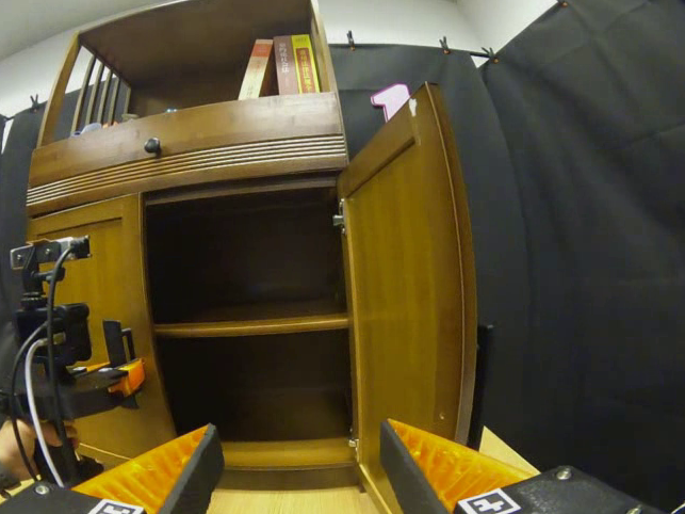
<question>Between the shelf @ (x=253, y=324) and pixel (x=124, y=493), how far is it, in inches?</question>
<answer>about 16.9 in</answer>
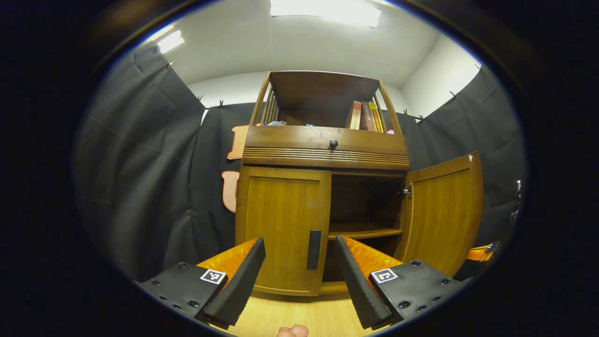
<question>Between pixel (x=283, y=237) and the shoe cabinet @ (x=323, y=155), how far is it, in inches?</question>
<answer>about 12.2 in</answer>
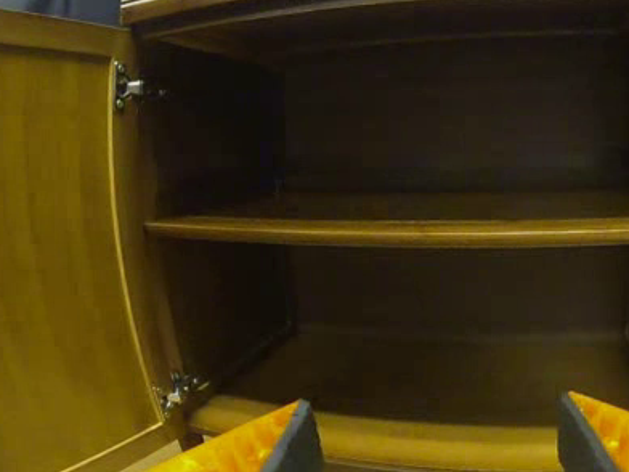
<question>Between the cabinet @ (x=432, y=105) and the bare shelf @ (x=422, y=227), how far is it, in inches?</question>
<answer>about 14.2 in</answer>
